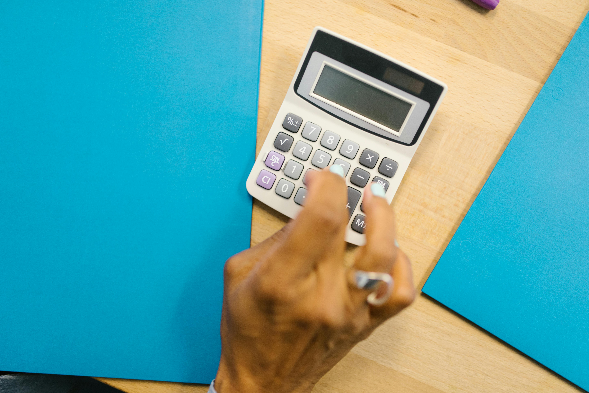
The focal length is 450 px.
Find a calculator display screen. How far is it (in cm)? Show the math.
Pixel: (362, 98)
Edges: (317, 79), (404, 118)
Size in pixels = √((404 − 317)² + (118 − 79)²) = 95 px
Real size ≈ 6.6 cm
Distance = focal length × real size / size in pixels = 450 × 6.6 / 95 = 31.3 cm
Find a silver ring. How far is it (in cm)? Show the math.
Pixel: (374, 284)
Edges: (356, 270), (389, 297)
Size in pixels = √((389 − 356)² + (297 − 270)²) = 43 px
Real size ≈ 2.2 cm
Distance = focal length × real size / size in pixels = 450 × 2.2 / 43 = 23.0 cm
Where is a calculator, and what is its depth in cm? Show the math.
Pixel: (344, 126)
Edges: (267, 204), (404, 64)
Size in pixels = √((404 − 267)² + (204 − 64)²) = 196 px
Real size ≈ 13.7 cm
Distance = focal length × real size / size in pixels = 450 × 13.7 / 196 = 31.5 cm
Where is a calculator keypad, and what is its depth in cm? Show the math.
Pixel: (321, 164)
Edges: (268, 153), (389, 184)
Size in pixels = √((389 − 268)² + (184 − 153)²) = 125 px
Real size ≈ 8.7 cm
Distance = focal length × real size / size in pixels = 450 × 8.7 / 125 = 31.3 cm
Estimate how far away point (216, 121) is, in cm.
33.2
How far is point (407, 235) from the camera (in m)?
0.334
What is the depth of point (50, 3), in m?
0.330
